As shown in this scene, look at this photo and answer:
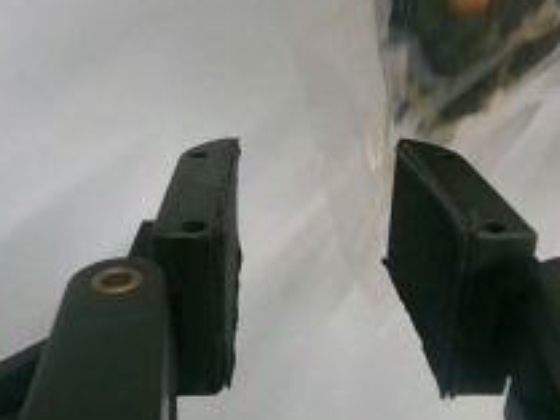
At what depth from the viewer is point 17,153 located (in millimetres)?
153

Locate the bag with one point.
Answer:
(515, 6)

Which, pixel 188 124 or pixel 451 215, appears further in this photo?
pixel 188 124

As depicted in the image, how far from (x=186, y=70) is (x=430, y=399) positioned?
12.5cm

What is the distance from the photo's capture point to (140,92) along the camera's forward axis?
6.77 inches

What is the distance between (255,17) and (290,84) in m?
0.026

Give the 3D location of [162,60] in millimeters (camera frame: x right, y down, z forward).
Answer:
(-36, -46, 178)

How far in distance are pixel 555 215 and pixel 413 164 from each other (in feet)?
0.467

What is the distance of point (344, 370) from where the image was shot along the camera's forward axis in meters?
0.167

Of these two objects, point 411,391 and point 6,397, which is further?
point 411,391

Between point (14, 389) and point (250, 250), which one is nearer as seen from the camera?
point (14, 389)

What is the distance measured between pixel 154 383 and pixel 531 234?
0.054 meters

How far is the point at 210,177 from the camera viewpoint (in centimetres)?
9.8

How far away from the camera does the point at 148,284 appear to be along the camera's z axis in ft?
0.251

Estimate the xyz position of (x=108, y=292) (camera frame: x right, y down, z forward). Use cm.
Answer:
(-2.2, 1.1, 7.4)

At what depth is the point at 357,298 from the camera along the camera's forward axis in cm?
17.5

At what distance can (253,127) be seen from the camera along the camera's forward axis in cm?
18.3

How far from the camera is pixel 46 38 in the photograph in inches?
6.55
